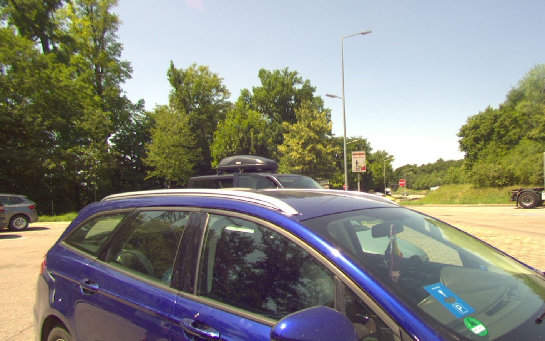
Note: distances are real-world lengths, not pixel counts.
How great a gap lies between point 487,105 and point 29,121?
48078mm

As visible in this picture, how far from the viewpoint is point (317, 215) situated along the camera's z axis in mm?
2475

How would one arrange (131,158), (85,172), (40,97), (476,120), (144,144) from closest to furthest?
(40,97) < (85,172) < (144,144) < (131,158) < (476,120)

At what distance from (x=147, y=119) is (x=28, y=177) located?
16520mm

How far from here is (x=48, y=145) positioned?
29152 millimetres

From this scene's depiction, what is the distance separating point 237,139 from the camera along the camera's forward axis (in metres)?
34.9

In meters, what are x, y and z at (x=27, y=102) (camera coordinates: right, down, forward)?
(-15.87, -4.24, 25.75)

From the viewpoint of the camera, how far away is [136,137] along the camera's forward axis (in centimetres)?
3948

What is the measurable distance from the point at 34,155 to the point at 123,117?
69.7 ft

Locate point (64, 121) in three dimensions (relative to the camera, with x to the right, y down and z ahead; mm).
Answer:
(-13825, -3147, 26340)

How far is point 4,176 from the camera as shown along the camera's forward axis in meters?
26.7

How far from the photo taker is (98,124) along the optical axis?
2926 cm

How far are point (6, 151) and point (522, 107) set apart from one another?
52.6m

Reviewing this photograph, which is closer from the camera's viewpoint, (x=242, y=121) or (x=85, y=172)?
(x=85, y=172)

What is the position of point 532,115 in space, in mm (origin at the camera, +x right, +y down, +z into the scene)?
(31615, -6452, 45663)

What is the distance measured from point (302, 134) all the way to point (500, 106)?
36.6 meters

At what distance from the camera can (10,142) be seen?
26.0 m

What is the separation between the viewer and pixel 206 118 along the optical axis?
47787 millimetres

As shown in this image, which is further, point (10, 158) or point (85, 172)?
point (85, 172)

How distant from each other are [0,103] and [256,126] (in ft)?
65.6

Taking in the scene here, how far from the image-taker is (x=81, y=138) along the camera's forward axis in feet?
92.6

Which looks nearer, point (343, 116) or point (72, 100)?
point (343, 116)

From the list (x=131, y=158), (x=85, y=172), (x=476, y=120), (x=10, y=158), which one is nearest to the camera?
(x=10, y=158)
